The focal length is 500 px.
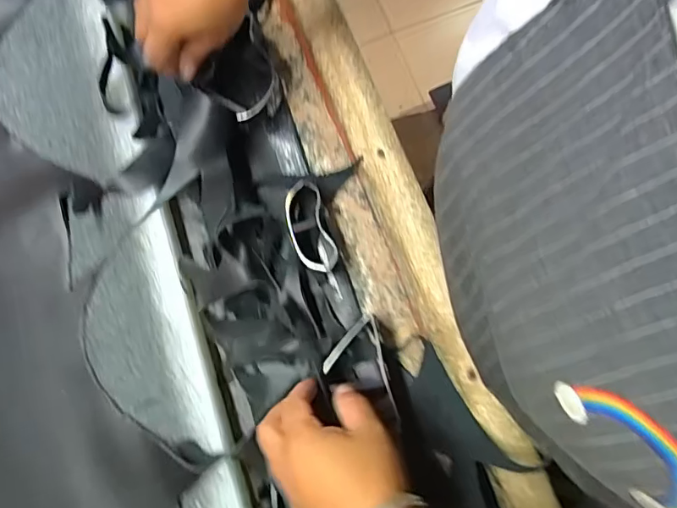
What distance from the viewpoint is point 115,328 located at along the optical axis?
1.432ft

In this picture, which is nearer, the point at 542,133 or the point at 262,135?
the point at 542,133

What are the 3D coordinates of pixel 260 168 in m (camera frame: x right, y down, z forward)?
(-0.079, -0.086, 0.495)

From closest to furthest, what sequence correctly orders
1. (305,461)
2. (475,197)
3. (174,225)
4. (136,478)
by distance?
(475,197) → (305,461) → (136,478) → (174,225)

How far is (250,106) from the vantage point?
0.49 meters

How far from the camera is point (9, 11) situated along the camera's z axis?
0.51 metres

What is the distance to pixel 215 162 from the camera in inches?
17.75

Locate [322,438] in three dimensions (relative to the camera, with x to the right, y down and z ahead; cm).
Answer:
(-1.1, 12.1, 32.8)

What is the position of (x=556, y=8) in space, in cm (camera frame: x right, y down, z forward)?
(9.2, -10.4, 22.1)

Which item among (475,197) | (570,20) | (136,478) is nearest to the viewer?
(570,20)

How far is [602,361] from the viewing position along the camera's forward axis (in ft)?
0.69

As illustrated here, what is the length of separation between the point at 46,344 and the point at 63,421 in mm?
70

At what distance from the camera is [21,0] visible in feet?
1.66

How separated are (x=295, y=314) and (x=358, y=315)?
56 millimetres

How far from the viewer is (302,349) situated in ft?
1.45

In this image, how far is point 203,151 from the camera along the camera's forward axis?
456mm

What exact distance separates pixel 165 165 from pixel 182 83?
7.9 cm

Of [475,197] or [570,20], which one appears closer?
[570,20]

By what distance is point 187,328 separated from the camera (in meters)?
0.43

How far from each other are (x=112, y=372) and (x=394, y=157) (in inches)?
12.36

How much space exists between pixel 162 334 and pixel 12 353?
0.455 feet

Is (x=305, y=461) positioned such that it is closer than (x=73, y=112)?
Yes

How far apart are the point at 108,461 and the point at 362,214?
31.3 centimetres
